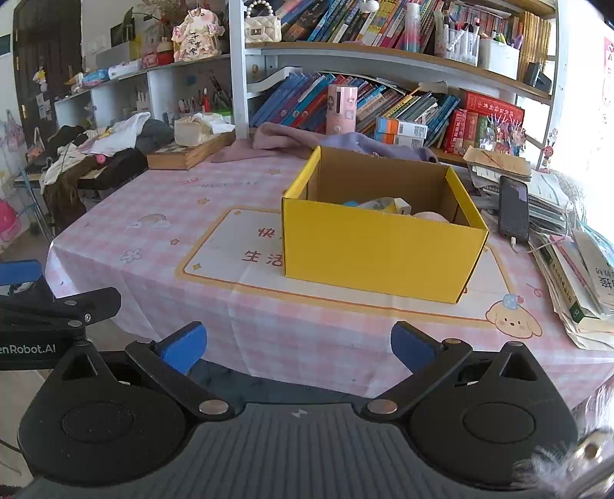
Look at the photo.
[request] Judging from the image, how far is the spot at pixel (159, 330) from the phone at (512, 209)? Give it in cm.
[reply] About 73.9 centimetres apart.
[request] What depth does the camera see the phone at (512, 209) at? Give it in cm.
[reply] Estimated at 47.1 centimetres.
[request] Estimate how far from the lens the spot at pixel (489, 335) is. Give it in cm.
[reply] 29.7 centimetres from the camera.
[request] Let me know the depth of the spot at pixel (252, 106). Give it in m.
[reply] Approximately 0.829 metres.
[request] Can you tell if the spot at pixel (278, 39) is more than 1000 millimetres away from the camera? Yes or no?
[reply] No.
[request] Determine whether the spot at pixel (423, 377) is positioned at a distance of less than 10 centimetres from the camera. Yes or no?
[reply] Yes.
